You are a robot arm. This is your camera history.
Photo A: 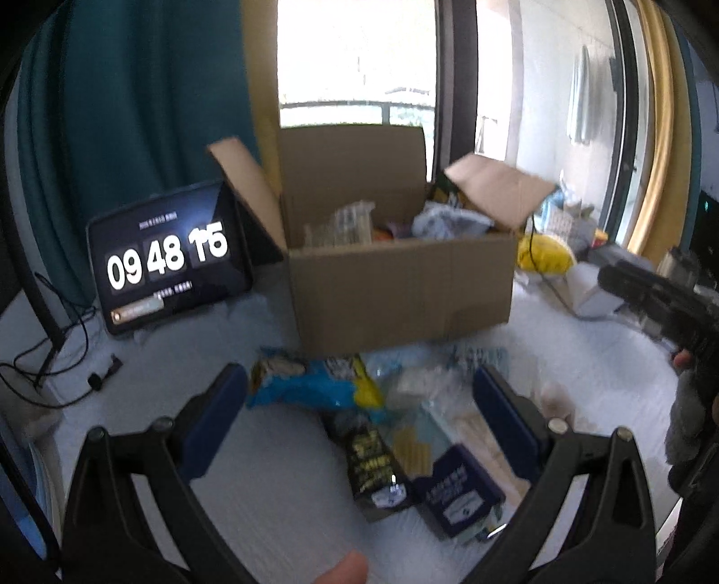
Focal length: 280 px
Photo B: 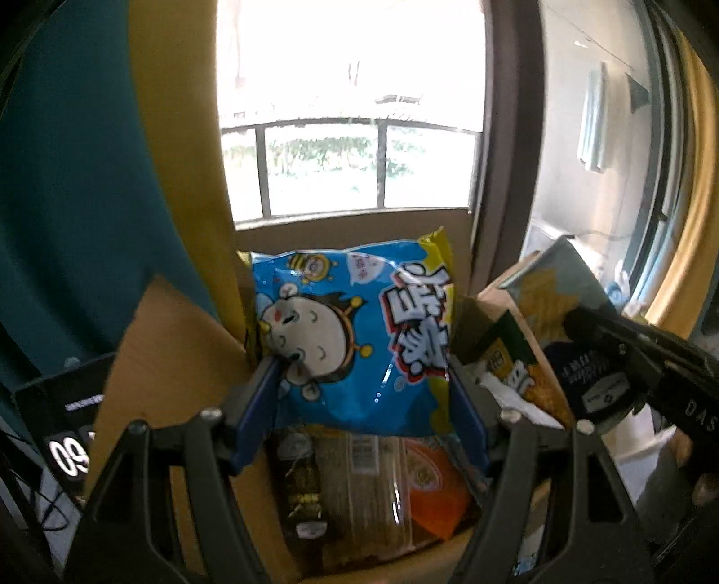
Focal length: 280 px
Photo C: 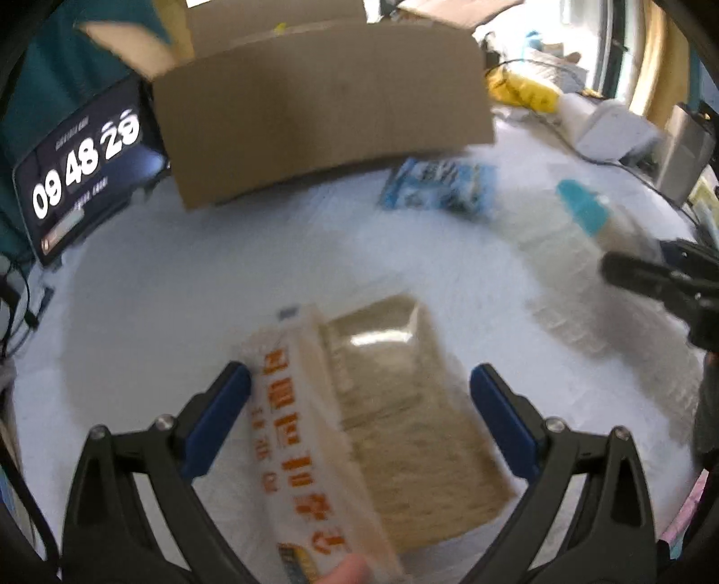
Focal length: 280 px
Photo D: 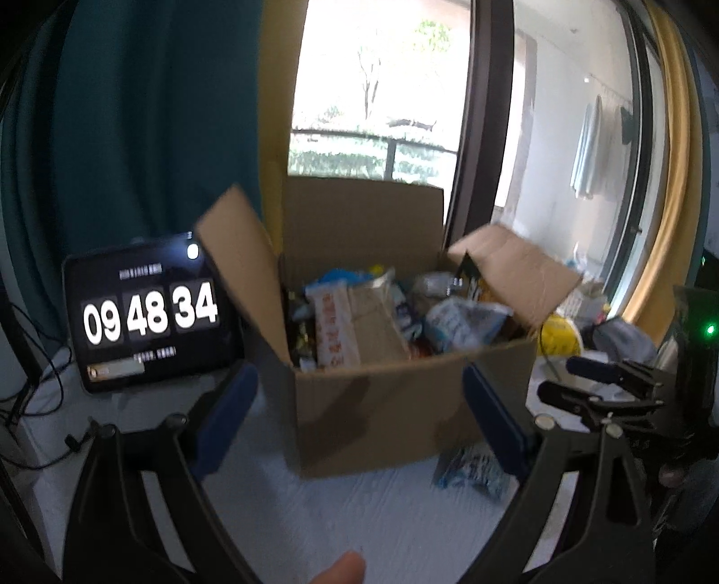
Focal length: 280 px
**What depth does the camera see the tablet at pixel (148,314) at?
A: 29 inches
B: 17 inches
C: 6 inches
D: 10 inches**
D: 10 inches

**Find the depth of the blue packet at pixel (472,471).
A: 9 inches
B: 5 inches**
A: 9 inches

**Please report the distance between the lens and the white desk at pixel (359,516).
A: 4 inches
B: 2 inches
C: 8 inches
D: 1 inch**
C: 8 inches

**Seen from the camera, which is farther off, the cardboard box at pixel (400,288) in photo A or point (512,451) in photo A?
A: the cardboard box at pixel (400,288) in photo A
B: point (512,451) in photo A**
A: the cardboard box at pixel (400,288) in photo A

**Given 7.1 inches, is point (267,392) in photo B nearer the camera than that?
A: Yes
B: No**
A: Yes

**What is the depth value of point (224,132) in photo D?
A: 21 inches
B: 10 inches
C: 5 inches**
B: 10 inches

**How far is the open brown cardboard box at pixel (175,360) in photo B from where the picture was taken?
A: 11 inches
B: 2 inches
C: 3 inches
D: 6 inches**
D: 6 inches

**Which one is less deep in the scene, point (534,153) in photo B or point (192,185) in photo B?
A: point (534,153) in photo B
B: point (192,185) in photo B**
B: point (192,185) in photo B

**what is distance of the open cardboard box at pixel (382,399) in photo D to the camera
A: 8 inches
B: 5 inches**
A: 8 inches

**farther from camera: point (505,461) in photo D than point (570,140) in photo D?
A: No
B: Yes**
A: No

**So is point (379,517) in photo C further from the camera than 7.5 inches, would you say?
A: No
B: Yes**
A: No

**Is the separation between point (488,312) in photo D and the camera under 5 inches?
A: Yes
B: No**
B: No

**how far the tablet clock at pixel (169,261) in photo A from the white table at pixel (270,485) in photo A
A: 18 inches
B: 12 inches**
B: 12 inches

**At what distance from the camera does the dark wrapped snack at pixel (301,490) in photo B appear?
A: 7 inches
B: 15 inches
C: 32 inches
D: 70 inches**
A: 7 inches

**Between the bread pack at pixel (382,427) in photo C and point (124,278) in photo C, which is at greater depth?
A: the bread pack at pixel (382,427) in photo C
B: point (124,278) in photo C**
B: point (124,278) in photo C

